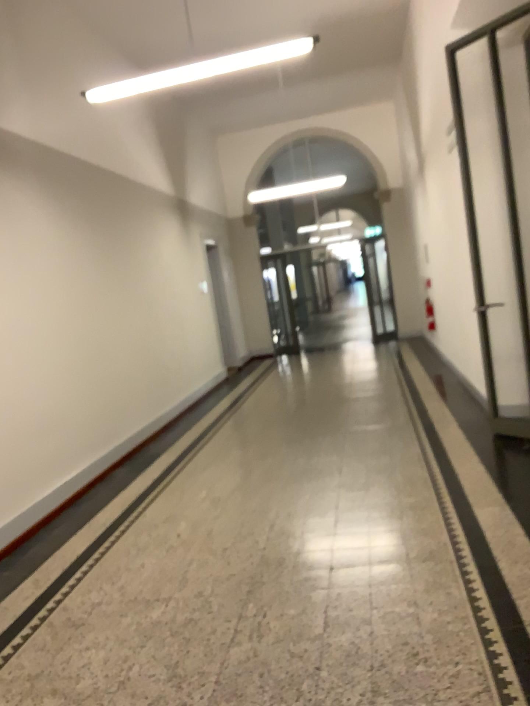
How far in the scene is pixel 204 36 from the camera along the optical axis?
369cm

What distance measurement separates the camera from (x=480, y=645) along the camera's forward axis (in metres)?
2.28

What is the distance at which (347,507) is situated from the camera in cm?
380

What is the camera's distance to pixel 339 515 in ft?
12.1

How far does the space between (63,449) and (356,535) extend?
2609mm

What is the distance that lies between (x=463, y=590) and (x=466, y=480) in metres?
1.35

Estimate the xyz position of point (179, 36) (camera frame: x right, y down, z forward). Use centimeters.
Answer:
(-54, -195, 370)

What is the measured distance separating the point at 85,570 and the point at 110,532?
529 mm

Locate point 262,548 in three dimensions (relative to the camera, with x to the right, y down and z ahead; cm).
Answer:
(-2, 113, 340)

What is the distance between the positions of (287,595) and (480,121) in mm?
3754

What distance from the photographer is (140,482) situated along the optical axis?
4.97 meters

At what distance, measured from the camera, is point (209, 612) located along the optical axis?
281 centimetres

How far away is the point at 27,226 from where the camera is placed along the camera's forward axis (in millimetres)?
4770

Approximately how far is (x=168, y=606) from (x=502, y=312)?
126 inches

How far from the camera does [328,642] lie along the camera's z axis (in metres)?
2.44

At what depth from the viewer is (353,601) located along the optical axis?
8.92 ft

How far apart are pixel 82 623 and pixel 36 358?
2.34 metres

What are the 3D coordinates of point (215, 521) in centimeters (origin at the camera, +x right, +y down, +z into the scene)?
(-33, 112, 392)
